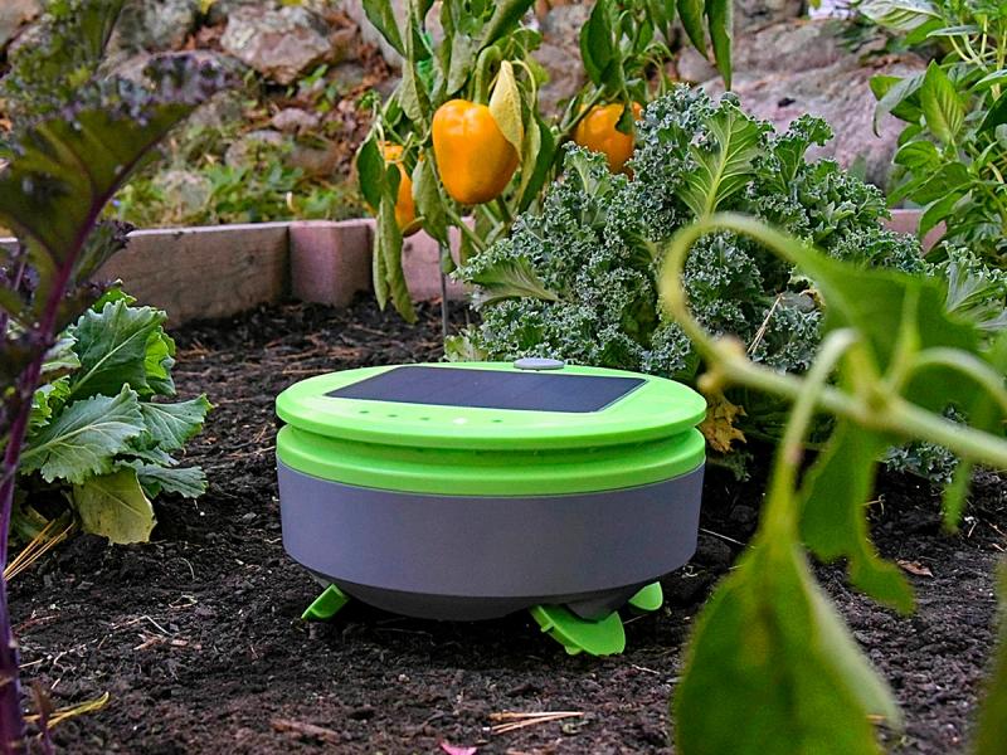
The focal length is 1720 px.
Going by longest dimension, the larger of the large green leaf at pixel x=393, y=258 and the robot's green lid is the robot's green lid.
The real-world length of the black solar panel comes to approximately 16.2 centimetres.
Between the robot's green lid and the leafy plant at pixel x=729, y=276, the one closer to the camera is the robot's green lid.
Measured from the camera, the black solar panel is 87.9 centimetres away.
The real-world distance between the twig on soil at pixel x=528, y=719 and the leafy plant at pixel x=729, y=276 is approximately 31.9 centimetres.
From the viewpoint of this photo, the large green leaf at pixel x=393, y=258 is 123.3 centimetres away.
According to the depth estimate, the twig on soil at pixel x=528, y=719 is 77.5 centimetres from the camera.
